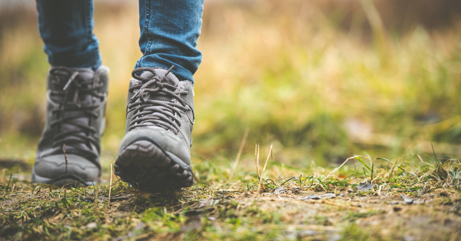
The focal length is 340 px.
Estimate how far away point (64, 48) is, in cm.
66.6
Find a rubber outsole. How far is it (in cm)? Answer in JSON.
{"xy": [151, 168], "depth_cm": 43.7}
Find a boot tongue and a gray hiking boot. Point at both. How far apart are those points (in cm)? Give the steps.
Boot tongue: at (161, 73), depth: about 50.8 cm
Gray hiking boot: at (157, 131), depth: about 44.7 cm
Difference in the image plane: about 8.5 cm
Depth difference = 50.8 - 44.7 = 6.1 cm
Straight-line distance = sqrt(difference in the image plane^2 + depth difference^2) = sqrt(8.5^2 + 6.1^2) = 10.5 cm
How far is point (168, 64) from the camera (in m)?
0.519
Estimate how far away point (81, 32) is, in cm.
68.0
